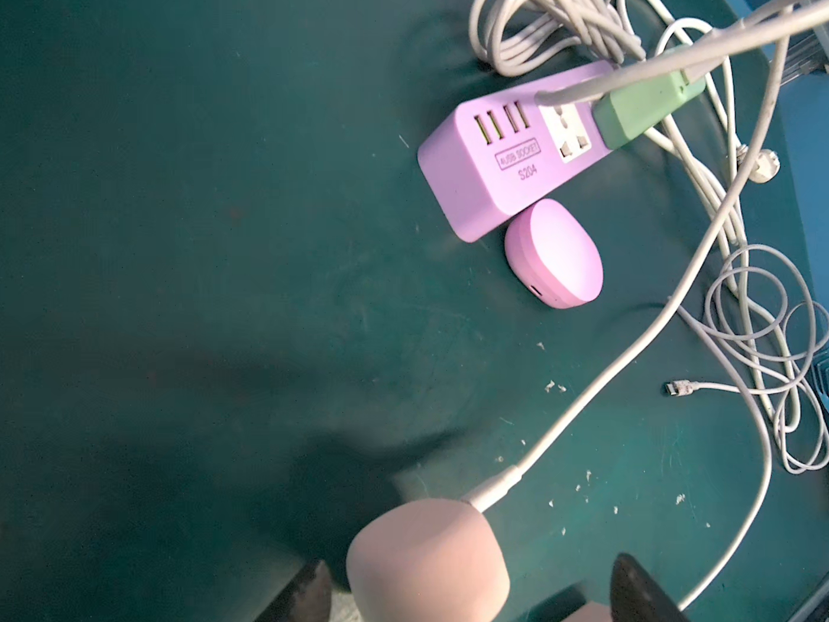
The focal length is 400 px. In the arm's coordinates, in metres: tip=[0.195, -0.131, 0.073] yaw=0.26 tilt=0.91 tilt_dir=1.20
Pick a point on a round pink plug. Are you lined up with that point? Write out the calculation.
Round pink plug: at (430, 577)
Spot straight below the gripper: (418, 543)
Offset right in the picture ≈ 0.001 m
Offset up in the picture ≈ -0.008 m
Picture right, in the arm's axes = (cos(yaw), sin(yaw)) = (cos(0.26), sin(0.26)) = (0.966, 0.257)
Picture up, in the arm's axes = (-sin(yaw), cos(yaw)) = (-0.257, 0.966)
Move = offset right * picture right + offset up * picture up = 0.001 * (0.966, 0.257) + (-0.008) * (-0.257, 0.966) = (0.003, -0.007) m
New position = tip + move = (0.195, -0.131) + (0.003, -0.007) = (0.198, -0.138) m
Distance to move = sqrt(0.003^2 + (-0.007)^2) = 0.008 m
Lined up (within 0.02 m)? 0.008 < 0.02, so yes
